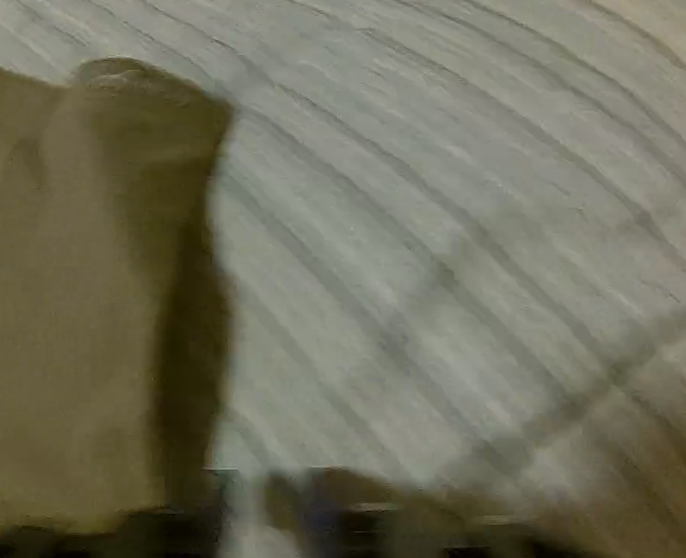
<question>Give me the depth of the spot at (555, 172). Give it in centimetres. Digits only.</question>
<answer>16.7</answer>
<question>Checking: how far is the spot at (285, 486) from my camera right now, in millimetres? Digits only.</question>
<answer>170</answer>
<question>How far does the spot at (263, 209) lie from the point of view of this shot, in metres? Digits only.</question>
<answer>0.201</answer>
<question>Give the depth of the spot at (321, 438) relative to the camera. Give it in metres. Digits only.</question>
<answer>0.170</answer>
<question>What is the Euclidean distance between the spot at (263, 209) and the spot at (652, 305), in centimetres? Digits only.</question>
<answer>13.1</answer>
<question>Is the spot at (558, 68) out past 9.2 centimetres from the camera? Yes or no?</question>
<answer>yes</answer>
